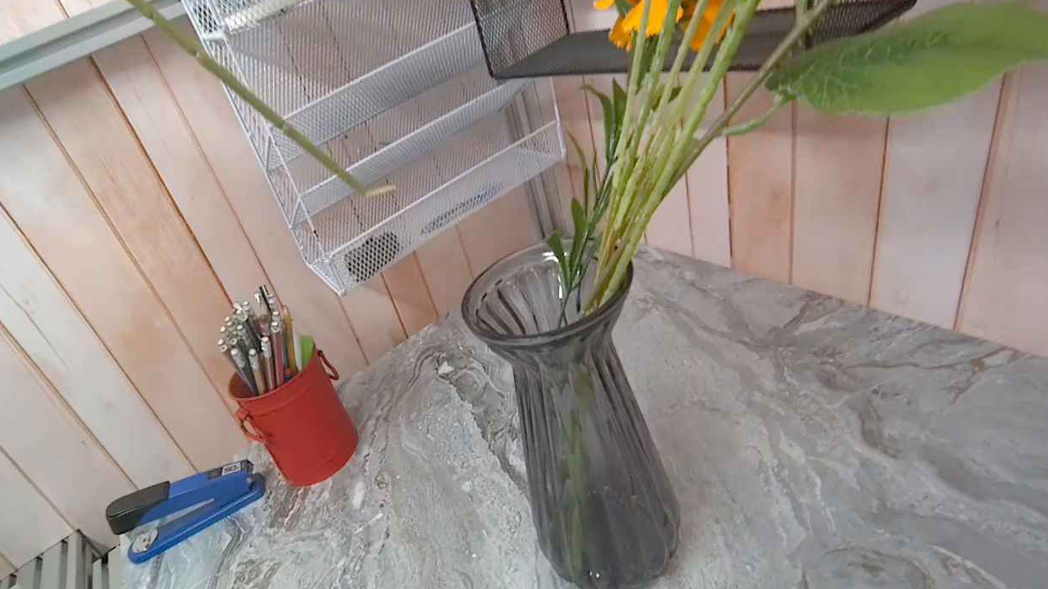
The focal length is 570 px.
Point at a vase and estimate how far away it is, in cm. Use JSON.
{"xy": [595, 474], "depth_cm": 34.4}
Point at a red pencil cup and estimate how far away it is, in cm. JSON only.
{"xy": [294, 420], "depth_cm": 56.1}
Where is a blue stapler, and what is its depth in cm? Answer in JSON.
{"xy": [163, 513], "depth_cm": 58.5}
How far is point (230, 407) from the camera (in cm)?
73.1
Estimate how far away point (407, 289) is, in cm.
80.5
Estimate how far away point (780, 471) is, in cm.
42.7
